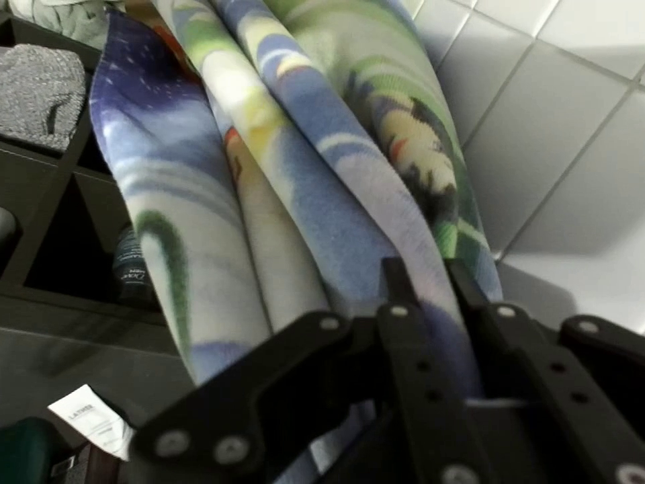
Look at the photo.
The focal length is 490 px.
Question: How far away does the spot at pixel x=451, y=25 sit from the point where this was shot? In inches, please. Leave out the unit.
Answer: 13.2

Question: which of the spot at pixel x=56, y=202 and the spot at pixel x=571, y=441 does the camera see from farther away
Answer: spot at pixel x=56, y=202

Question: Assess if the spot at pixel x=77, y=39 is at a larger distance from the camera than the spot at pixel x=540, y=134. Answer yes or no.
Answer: yes

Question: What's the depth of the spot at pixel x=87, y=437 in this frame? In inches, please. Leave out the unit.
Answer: 20.1

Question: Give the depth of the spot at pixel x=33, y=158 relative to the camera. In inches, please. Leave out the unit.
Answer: 26.0

